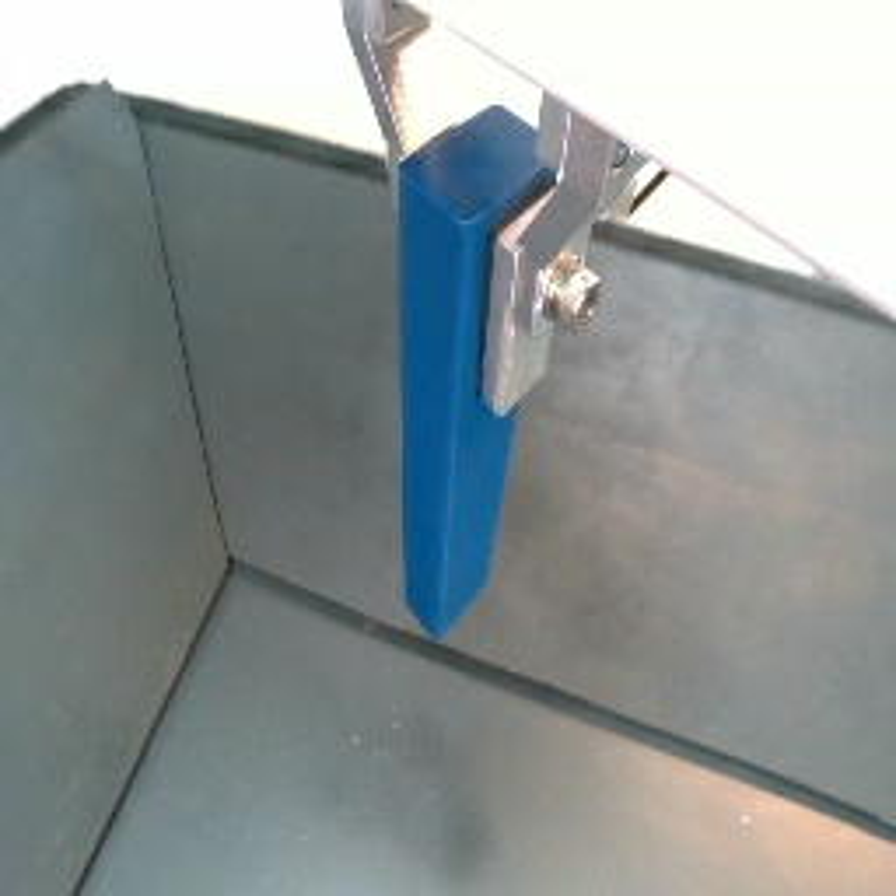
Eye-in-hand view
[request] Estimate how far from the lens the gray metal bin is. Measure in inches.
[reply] The depth is 12.5 inches.
